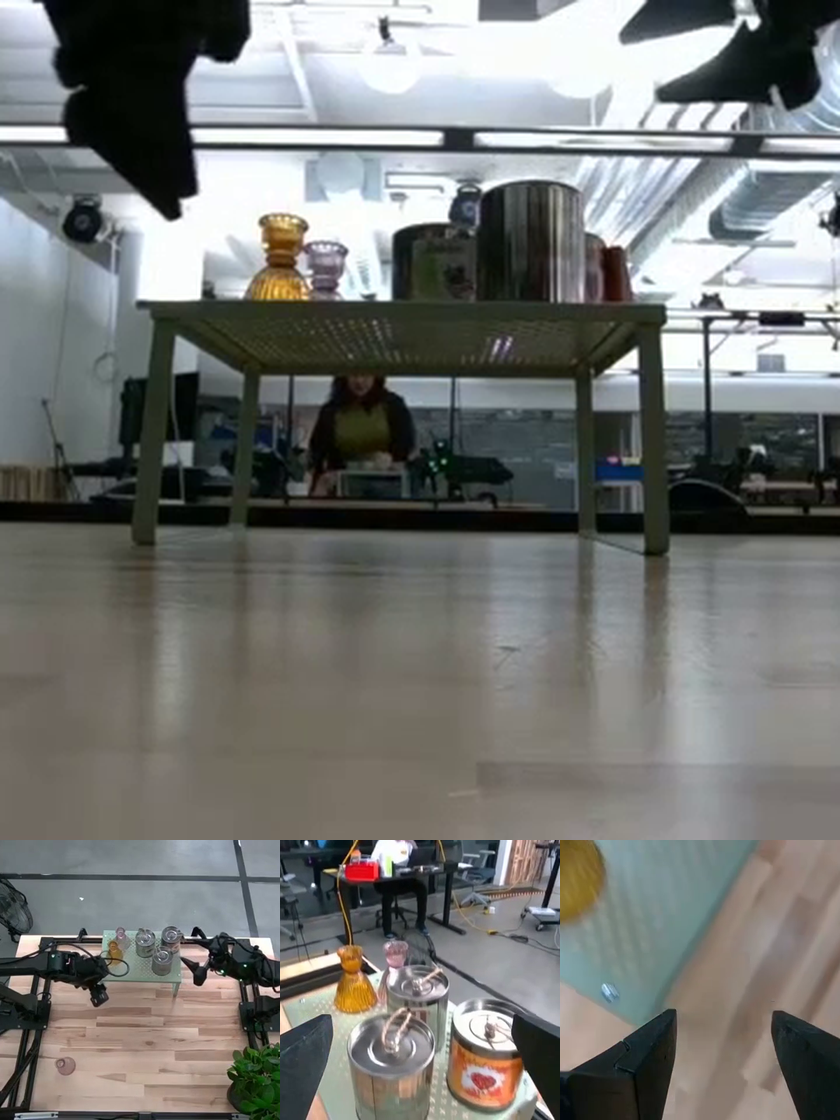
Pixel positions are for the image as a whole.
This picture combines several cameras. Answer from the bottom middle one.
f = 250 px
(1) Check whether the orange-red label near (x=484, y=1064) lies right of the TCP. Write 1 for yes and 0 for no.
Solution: 1
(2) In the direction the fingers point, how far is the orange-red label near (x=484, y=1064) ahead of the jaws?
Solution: Approximately 8.4 cm
